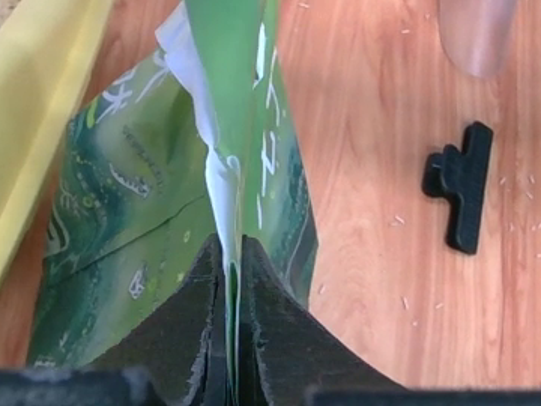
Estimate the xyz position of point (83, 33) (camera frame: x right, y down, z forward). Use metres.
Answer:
(-0.107, -0.097, 0.362)

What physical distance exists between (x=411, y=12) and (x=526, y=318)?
0.819 ft

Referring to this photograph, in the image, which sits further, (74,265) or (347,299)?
(347,299)

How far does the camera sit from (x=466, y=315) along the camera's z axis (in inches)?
17.21

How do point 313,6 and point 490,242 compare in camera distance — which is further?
point 313,6

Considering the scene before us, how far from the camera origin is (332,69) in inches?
19.25

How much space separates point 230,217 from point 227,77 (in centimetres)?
2.7

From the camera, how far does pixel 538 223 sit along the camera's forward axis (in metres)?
0.473

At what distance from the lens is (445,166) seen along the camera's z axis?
1.484 ft

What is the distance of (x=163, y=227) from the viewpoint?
0.792 ft

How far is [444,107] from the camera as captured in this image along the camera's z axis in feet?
1.623

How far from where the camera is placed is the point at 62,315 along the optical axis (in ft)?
0.946

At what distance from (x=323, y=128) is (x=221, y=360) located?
0.391 meters

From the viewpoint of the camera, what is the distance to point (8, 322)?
38.0 cm

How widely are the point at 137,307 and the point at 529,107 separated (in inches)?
15.26

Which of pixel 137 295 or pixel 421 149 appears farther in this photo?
pixel 421 149

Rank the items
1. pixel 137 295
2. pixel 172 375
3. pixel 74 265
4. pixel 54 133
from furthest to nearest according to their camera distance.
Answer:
pixel 54 133 > pixel 74 265 > pixel 137 295 > pixel 172 375

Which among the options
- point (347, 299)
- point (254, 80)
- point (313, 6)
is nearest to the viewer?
point (254, 80)

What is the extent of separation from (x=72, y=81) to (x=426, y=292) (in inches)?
10.26

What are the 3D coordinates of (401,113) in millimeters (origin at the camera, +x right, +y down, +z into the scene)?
(97, -67, 486)

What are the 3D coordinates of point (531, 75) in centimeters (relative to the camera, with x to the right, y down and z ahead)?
(20.7, -10.1, 52.2)

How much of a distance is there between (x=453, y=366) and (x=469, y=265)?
7.0 centimetres

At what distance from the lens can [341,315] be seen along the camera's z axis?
422 millimetres
